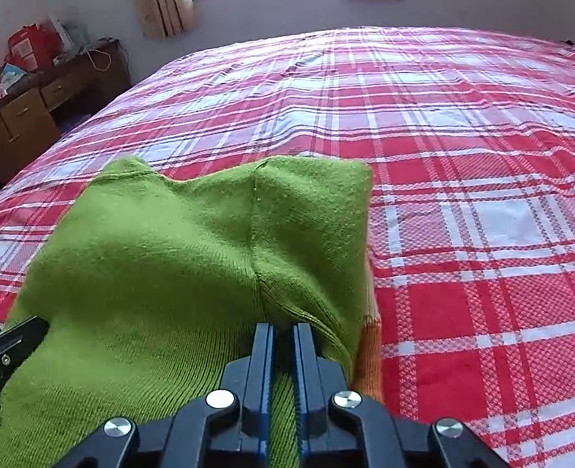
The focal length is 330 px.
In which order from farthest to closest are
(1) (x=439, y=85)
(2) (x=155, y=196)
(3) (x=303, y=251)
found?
1. (1) (x=439, y=85)
2. (2) (x=155, y=196)
3. (3) (x=303, y=251)

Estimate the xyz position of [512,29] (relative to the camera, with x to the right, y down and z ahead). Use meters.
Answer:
(1.285, -1.187, 1.309)

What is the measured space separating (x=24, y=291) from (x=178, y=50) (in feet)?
6.911

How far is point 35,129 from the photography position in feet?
4.042

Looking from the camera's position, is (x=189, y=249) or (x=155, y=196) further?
(x=155, y=196)

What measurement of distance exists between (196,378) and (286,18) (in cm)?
199.5

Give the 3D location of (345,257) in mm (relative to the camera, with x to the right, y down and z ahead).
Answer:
(23, 9, 132)

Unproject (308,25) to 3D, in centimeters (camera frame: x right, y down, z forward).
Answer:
(12.6, -119.7, 163.7)

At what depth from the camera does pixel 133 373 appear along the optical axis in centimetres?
11.4

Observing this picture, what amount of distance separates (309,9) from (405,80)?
5.175 ft

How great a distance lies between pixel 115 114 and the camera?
0.580 meters

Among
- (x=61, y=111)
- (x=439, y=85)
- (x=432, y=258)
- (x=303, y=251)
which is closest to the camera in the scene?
(x=303, y=251)

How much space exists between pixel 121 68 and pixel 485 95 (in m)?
2.214

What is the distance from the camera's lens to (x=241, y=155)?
0.978 ft

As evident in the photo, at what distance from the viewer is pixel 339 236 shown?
0.136 m

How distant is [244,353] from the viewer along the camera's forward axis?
0.118m

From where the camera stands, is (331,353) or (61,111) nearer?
(331,353)

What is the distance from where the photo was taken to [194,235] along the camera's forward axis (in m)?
0.158

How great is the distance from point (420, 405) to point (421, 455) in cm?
5.9

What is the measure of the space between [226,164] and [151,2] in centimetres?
195.6

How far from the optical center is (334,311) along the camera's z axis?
12.1 cm

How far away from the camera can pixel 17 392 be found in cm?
10.2

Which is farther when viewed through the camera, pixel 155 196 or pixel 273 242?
pixel 155 196
